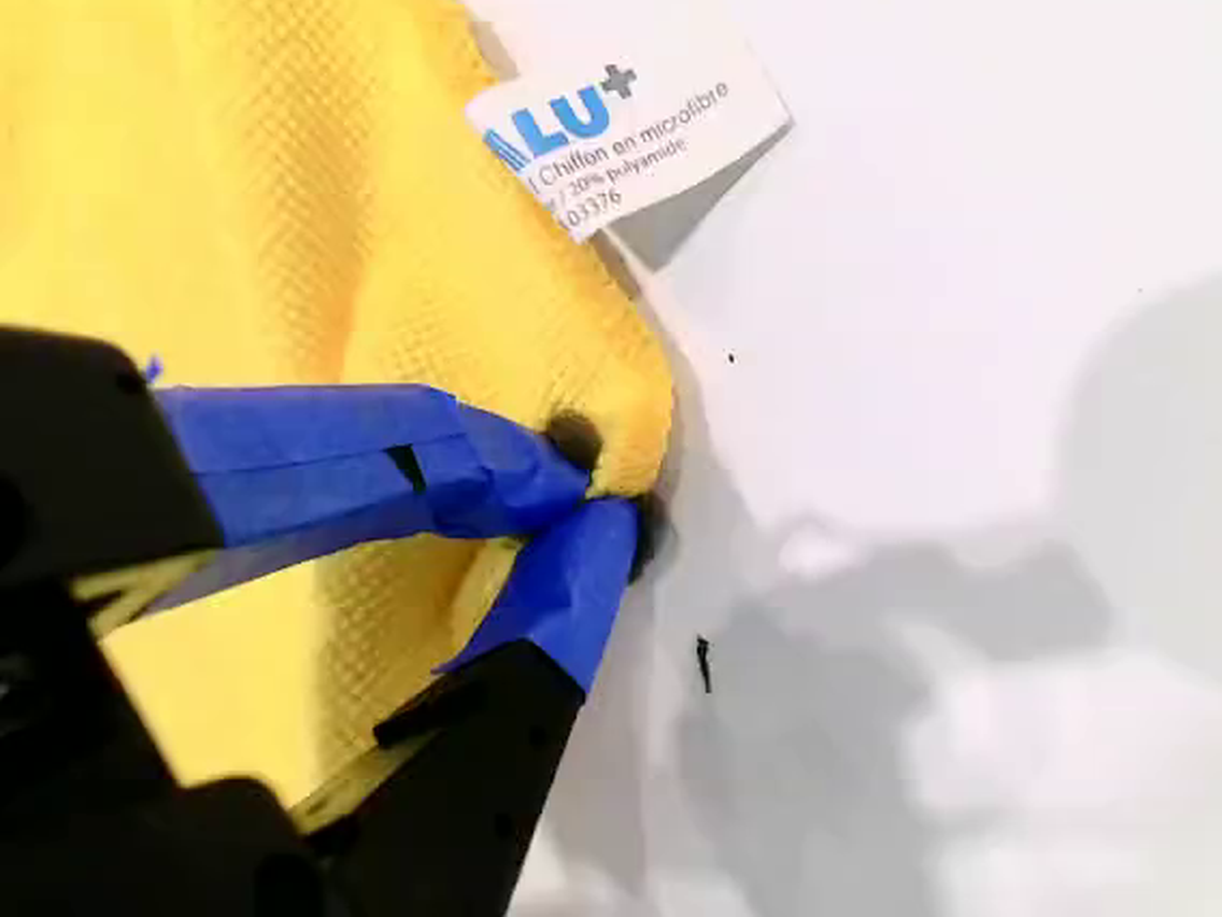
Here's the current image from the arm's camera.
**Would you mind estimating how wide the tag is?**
2.4 cm

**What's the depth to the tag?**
14.7 cm

